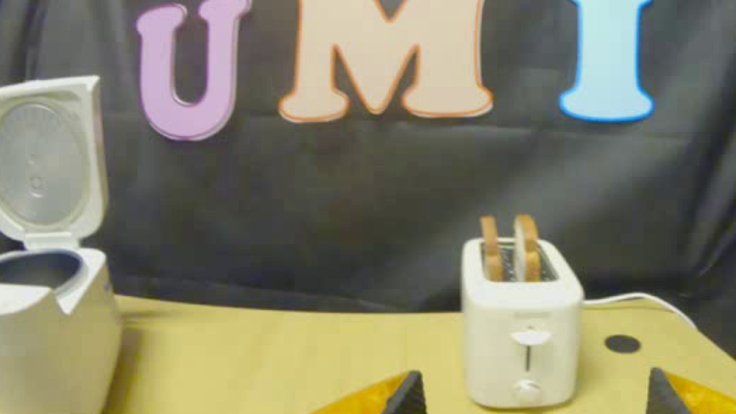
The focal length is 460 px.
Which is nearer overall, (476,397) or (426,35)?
(476,397)

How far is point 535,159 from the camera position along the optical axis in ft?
2.341

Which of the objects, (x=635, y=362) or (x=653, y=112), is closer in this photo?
(x=635, y=362)

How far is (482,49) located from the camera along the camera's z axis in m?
0.690

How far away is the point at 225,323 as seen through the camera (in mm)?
689

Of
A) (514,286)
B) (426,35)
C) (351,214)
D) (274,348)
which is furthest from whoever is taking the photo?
(351,214)

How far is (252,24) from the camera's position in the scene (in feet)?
2.408

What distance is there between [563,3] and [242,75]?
0.578 metres

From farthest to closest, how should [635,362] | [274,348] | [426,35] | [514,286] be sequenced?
[426,35] → [274,348] → [635,362] → [514,286]

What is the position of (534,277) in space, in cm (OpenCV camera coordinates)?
(18.2, 9.1, 47.3)

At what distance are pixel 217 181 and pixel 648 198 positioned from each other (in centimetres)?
78.2

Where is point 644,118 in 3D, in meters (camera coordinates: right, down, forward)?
(0.465, -0.179, 0.656)

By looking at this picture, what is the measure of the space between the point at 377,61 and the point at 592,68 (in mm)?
366

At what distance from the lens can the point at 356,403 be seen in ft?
0.416

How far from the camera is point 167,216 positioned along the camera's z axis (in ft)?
2.767

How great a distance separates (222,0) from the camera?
731mm

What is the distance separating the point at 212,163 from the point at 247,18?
292mm

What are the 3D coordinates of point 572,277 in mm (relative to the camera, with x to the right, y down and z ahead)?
(215, 88, 441)

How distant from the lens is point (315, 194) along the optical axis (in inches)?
31.18

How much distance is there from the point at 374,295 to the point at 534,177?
377 millimetres

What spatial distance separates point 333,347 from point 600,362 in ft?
1.197

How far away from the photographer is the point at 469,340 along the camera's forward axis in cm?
43.9
